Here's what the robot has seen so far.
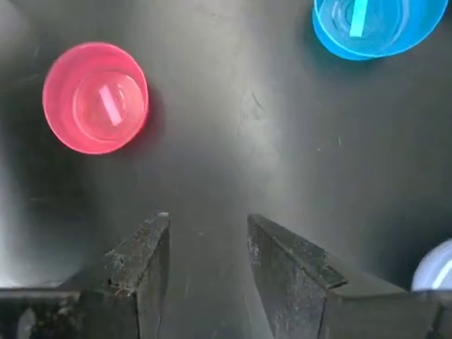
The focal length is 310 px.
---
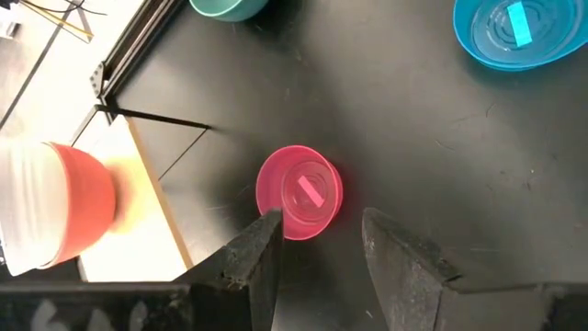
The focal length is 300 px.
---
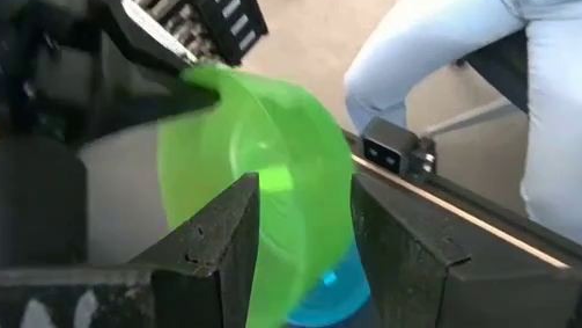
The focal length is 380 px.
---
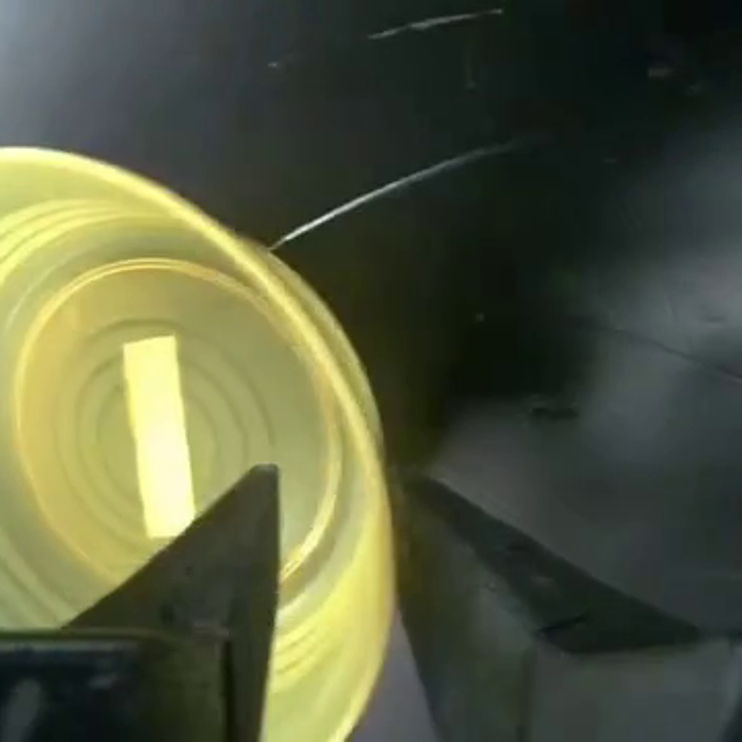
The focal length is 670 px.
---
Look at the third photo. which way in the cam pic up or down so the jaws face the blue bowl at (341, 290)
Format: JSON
{"result": "down"}

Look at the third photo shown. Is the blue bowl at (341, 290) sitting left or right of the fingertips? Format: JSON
{"result": "right"}

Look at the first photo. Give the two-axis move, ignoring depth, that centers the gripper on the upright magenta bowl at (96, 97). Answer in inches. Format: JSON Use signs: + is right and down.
{"right_in": -4.5, "down_in": -0.6}

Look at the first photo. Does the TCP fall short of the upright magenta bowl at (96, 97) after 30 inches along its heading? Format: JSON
{"result": false}

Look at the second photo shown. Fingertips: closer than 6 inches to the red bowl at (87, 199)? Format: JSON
{"result": false}

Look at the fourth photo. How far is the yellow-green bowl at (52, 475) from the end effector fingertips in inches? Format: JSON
{"result_in": 2.9}

